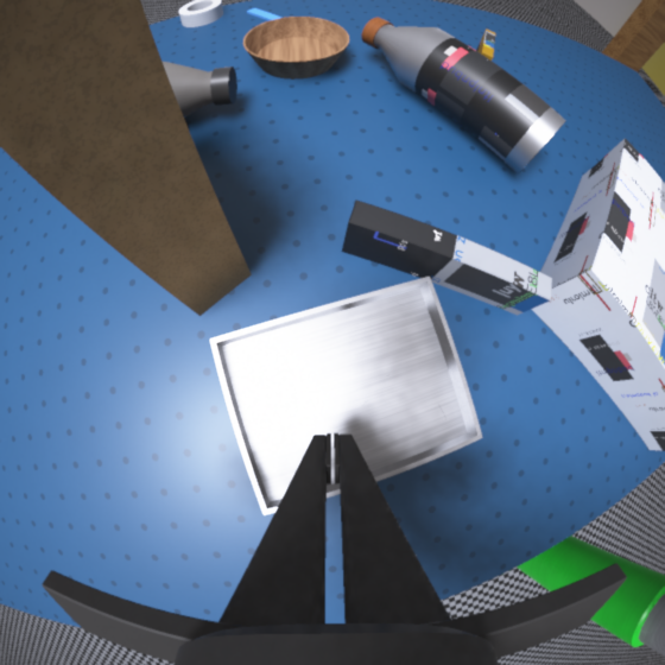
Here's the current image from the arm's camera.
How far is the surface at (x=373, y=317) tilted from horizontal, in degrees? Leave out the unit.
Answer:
0
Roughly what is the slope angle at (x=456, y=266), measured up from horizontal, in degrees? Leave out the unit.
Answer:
89
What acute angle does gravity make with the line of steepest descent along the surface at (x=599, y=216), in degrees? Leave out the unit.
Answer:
0
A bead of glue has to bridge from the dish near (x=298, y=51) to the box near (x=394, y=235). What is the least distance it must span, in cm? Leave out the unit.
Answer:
15.0
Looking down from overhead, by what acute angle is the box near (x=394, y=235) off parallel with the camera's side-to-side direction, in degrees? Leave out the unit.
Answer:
17
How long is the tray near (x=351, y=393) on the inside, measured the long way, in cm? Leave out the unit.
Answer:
12.1
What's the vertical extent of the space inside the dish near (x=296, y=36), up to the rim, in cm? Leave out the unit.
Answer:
2.1
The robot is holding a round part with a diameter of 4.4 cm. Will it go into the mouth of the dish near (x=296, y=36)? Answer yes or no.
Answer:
yes
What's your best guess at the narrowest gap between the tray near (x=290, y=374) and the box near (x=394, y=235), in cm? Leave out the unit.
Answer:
0.4
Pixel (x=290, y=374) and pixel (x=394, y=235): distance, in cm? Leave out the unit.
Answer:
9.2
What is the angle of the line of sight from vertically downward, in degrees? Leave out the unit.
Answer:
11
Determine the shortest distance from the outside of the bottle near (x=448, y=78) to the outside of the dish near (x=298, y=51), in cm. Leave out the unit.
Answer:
1.1
